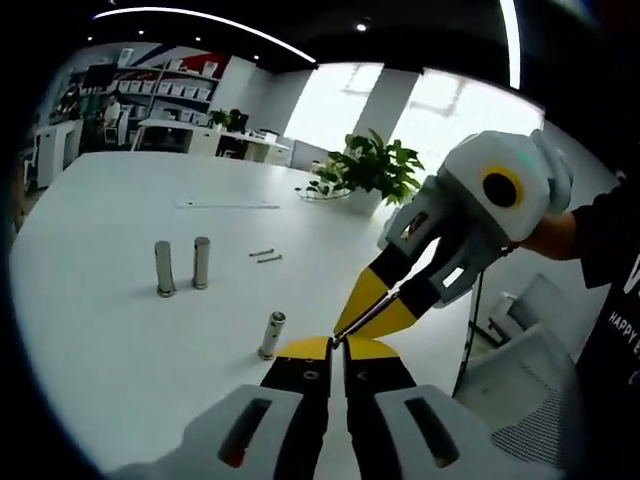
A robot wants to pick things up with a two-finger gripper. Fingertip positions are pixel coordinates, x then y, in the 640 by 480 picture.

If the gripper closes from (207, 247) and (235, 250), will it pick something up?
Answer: No

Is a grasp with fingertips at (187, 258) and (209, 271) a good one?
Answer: Yes

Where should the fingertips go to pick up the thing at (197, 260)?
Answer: [[184, 261], [216, 264]]

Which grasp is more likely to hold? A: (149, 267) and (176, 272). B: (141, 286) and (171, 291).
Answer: A

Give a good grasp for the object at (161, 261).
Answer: [[147, 269], [180, 267]]

